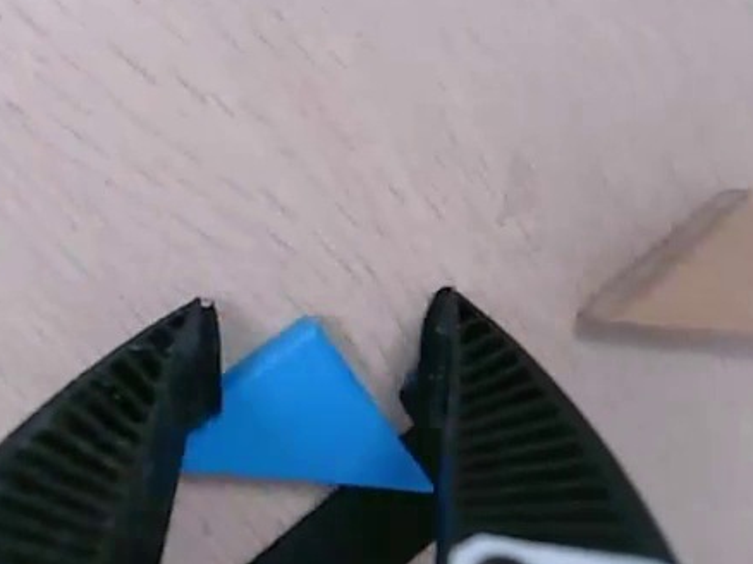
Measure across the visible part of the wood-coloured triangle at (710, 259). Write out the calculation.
True size ≈ 2.7 cm
Edge pixels: (701, 350), (717, 194)
Size in pixels = √((717 - 701)² + (350 - 194)²) = 157 px
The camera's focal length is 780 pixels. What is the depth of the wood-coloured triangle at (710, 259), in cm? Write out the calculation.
Depth = focal length · true size / size in pixels = 780 · 2.7 / 157 = 13.4 cm
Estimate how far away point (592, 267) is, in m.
0.13
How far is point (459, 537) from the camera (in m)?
0.08
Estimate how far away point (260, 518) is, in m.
0.13
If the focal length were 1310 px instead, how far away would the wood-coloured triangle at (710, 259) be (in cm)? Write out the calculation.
Depth = focal length · true size / size in pixels = 1310 · 2.7 / 157 = 22.5 cm
